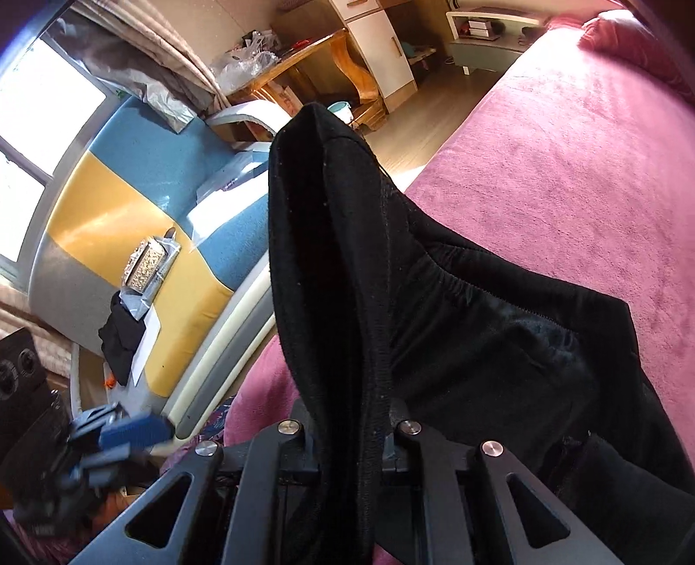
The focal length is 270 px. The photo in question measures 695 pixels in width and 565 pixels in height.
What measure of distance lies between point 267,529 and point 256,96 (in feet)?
3.359

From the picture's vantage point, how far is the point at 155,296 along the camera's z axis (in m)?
0.734

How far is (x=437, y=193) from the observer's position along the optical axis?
27.9cm

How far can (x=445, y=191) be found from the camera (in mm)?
275

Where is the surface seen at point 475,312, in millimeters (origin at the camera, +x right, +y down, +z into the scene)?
(88, 20, 170)

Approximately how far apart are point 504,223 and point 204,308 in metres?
0.641

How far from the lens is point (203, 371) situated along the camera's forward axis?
622 mm

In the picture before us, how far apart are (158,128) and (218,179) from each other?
37.0 cm

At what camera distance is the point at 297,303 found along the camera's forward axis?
77 mm

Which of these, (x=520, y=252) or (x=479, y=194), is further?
(x=479, y=194)

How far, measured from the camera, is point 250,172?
0.766 m

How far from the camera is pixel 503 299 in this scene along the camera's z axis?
0.170 meters

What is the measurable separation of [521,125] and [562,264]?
0.739ft

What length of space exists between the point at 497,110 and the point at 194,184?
1.051 metres

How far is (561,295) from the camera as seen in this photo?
5.86 inches

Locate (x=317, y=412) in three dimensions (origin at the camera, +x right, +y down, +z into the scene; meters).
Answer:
(-0.009, 0.038, 0.073)

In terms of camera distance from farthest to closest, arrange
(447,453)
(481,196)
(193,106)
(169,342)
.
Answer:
(193,106) > (169,342) > (481,196) > (447,453)

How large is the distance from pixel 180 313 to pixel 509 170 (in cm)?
75.5

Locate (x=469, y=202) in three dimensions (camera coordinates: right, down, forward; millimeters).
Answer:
(127, -86, 253)

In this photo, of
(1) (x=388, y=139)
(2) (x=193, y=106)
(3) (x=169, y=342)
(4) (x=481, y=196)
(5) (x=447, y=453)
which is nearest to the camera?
(5) (x=447, y=453)

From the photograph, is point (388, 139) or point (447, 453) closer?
point (447, 453)

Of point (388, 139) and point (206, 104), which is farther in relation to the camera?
point (388, 139)

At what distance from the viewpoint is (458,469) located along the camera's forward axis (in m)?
0.058
